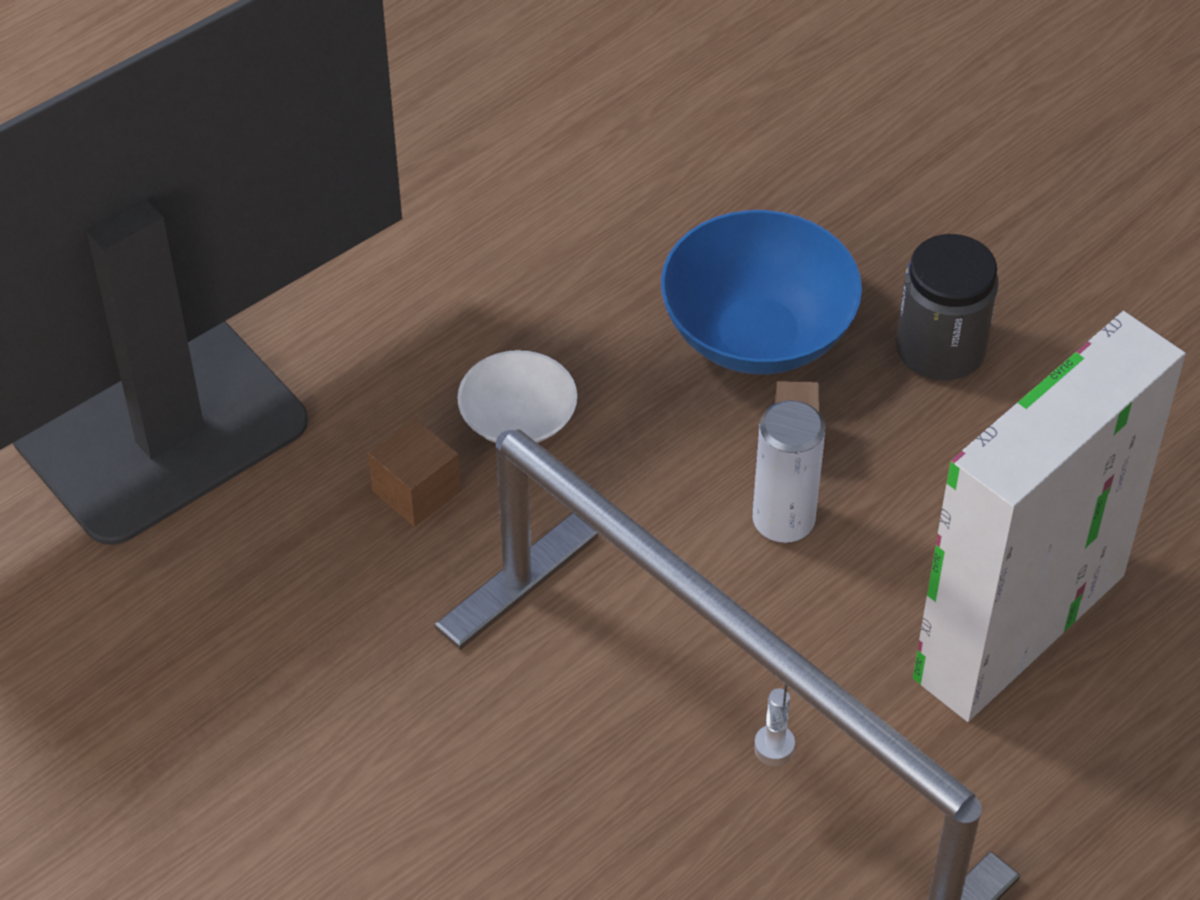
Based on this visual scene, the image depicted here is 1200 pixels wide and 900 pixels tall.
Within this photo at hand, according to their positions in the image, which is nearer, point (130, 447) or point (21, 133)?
point (21, 133)

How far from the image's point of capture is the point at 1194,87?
2.537m

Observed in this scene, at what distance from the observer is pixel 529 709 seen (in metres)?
2.111

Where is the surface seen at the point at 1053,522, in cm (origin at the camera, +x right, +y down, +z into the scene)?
(33.9, 5.4, 196.0)

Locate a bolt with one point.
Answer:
(775, 733)

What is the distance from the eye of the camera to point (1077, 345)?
7.681 ft

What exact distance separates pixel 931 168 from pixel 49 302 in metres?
0.860

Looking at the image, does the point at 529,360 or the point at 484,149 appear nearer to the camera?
the point at 529,360

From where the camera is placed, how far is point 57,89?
253.7cm

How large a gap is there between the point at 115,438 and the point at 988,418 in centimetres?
75.9

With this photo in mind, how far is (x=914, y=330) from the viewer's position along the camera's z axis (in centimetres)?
227.7

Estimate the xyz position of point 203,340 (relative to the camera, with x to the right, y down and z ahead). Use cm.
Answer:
(-35.3, -9.7, 233.3)

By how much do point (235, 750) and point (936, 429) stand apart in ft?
2.188

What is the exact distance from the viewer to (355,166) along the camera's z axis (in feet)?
7.278

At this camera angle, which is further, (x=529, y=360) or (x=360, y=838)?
(x=529, y=360)

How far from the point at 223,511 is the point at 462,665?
0.260 meters

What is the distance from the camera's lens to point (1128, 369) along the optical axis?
194.6 centimetres

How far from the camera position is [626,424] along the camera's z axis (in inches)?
90.06
